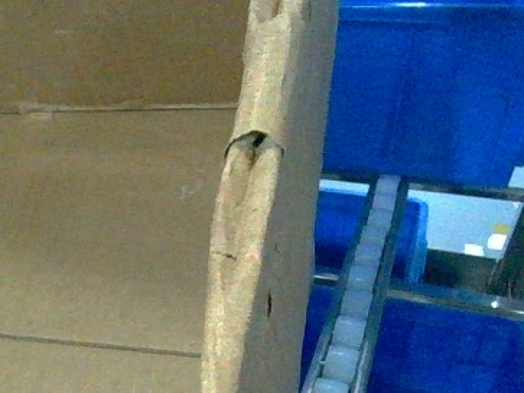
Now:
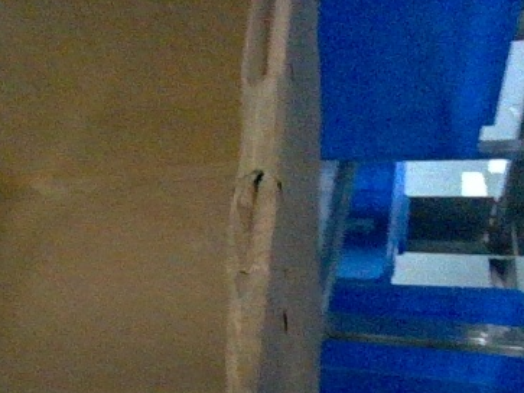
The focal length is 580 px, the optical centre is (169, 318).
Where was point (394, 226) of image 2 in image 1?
[415, 261]
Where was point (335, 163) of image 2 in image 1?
[398, 179]
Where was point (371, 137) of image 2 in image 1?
[432, 160]
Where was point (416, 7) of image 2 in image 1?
[487, 64]
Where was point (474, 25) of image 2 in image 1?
out of view
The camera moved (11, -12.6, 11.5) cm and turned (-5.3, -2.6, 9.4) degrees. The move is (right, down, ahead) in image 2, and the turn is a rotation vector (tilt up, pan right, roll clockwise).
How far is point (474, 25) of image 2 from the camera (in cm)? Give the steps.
Same point in image 1: out of view, so can't triangulate
Depth by eye ≈ 38.7 cm
